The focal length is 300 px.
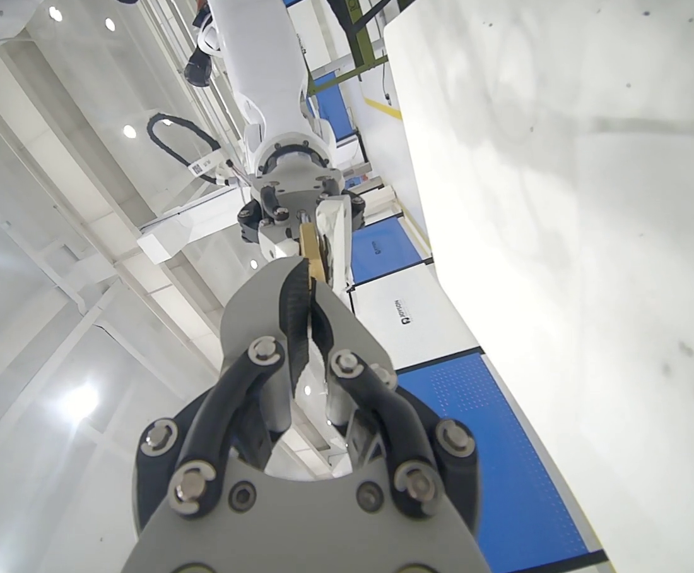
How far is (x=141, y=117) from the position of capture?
391.1cm

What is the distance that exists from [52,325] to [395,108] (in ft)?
13.141

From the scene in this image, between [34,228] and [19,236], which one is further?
[34,228]

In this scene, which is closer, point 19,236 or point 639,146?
point 639,146

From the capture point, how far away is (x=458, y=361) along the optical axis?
2576mm

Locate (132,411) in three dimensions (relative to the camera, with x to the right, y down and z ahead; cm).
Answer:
(-234.0, 137.7, 302.5)

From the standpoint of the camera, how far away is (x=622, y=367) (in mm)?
241

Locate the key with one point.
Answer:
[311,249]

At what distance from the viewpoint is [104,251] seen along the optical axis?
3.293 m

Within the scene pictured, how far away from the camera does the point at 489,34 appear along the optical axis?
0.257m

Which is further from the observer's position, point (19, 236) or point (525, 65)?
point (19, 236)

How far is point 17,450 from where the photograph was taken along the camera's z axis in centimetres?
196.9

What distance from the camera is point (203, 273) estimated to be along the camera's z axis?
178.05 inches

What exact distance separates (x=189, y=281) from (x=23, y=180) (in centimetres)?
219.4

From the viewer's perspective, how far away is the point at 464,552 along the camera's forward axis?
0.172 ft

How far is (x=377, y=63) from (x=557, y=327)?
5.302 feet

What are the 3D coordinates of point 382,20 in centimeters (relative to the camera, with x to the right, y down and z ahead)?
(25.8, -185.6, 204.3)

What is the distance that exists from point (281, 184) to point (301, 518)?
0.205m
